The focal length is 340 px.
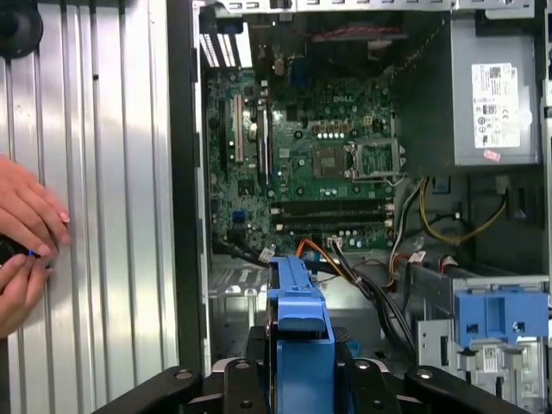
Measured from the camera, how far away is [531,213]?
31.6cm

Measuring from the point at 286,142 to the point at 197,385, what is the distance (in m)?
0.383

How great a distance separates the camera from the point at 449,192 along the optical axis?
47.0cm

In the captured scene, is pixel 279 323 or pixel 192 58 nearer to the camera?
pixel 279 323

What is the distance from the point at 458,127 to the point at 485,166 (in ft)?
0.159

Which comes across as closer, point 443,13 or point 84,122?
point 443,13

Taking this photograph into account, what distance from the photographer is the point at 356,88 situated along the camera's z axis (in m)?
0.456

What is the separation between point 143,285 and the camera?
0.474m

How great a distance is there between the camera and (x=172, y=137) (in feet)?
0.976

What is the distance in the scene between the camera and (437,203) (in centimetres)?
47.0

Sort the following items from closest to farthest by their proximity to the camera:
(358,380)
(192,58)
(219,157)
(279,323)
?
1. (358,380)
2. (279,323)
3. (192,58)
4. (219,157)

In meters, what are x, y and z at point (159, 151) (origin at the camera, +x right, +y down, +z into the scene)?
(-0.159, -0.084, 0.474)

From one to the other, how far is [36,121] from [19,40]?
11.0cm

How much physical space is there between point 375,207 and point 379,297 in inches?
4.80

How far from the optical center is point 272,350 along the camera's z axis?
13.4 cm

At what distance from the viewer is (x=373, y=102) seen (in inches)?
17.98

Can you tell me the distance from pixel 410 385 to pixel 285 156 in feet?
1.224

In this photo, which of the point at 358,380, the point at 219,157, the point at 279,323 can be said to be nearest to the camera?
the point at 358,380

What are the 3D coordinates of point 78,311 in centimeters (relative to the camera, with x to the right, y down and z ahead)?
(-27.5, 14.0, 47.6)

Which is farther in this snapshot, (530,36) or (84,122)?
(84,122)

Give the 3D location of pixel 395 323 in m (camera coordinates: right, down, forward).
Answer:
(0.135, 0.125, 0.379)

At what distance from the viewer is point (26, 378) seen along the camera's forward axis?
47.1 cm

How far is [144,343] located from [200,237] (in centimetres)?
26.2
